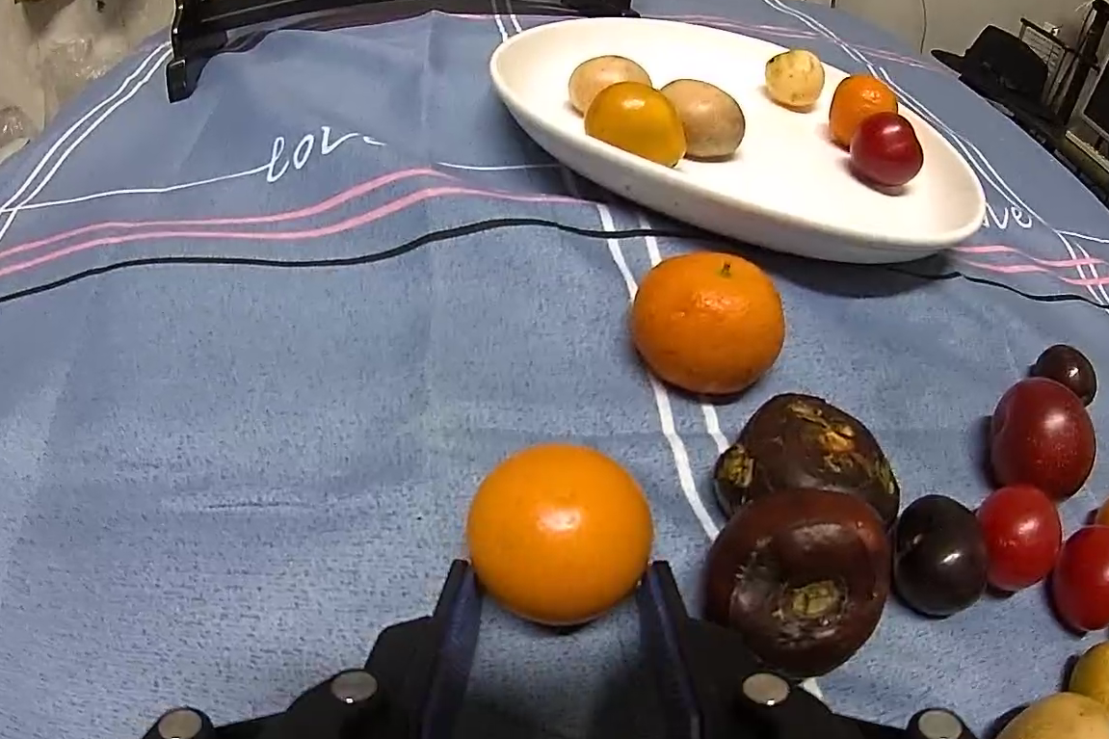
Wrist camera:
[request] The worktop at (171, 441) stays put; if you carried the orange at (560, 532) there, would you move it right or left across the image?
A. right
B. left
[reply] B. left
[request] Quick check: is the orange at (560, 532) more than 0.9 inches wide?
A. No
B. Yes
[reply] B. Yes
